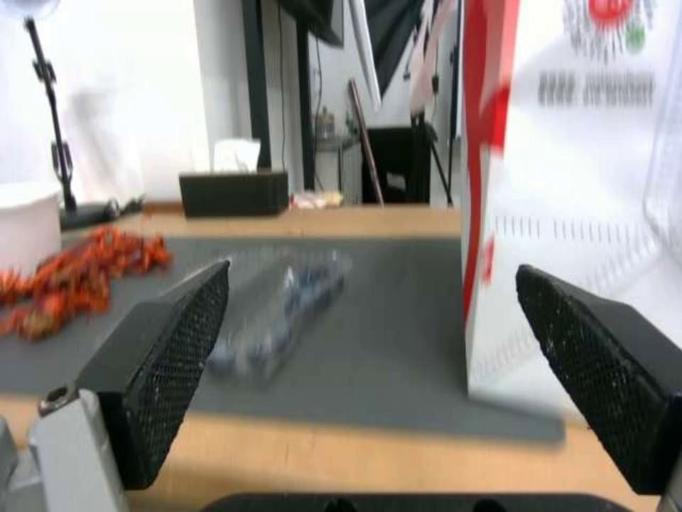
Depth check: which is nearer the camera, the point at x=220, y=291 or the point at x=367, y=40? the point at x=220, y=291
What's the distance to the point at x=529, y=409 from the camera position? around 23.9 cm
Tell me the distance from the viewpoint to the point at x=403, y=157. around 254.9 cm
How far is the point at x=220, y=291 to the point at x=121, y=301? around 39.5 cm
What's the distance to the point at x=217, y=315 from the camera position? around 10.8 cm
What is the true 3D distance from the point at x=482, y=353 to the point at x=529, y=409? around 4.4 cm
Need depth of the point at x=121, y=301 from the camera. around 42.5 cm
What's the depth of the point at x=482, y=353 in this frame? around 24.0 cm
